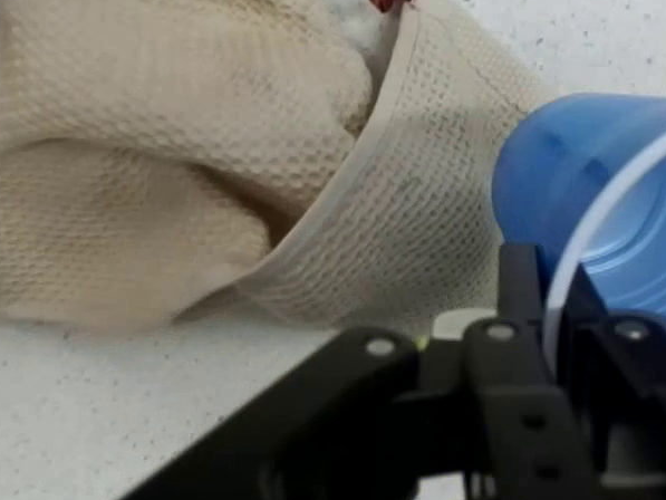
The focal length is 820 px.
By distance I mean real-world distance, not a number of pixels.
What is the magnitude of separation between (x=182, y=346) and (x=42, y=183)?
99mm

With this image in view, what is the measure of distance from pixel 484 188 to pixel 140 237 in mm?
136

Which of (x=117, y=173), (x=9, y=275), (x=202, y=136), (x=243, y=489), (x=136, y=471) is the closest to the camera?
(x=243, y=489)

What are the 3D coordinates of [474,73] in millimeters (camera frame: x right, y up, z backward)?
(53, 66, -301)

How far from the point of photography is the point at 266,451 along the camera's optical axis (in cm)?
10.2

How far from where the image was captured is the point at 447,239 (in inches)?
11.59

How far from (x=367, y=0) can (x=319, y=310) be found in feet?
0.392

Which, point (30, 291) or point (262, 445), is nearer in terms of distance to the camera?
point (262, 445)

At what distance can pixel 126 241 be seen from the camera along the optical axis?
1.086 feet

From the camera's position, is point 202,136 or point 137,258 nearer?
point 202,136

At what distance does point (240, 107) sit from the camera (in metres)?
0.269

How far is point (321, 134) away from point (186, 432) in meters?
0.201

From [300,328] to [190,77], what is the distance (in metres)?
0.146

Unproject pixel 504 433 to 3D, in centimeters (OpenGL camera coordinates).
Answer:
(2.0, -2.2, -9.7)

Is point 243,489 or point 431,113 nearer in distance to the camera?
point 243,489

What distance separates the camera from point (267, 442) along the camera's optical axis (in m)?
0.104

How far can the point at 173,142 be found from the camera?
10.86 inches

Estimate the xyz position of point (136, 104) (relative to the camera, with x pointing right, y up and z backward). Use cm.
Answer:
(-6.5, 4.9, -27.4)

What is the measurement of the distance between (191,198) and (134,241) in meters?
0.042

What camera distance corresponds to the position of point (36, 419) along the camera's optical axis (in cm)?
40.2

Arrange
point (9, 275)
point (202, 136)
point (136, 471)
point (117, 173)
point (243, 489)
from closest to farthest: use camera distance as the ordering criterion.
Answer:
point (243, 489) → point (202, 136) → point (117, 173) → point (9, 275) → point (136, 471)

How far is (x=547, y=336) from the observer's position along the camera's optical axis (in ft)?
0.449

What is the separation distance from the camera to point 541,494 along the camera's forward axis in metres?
0.085
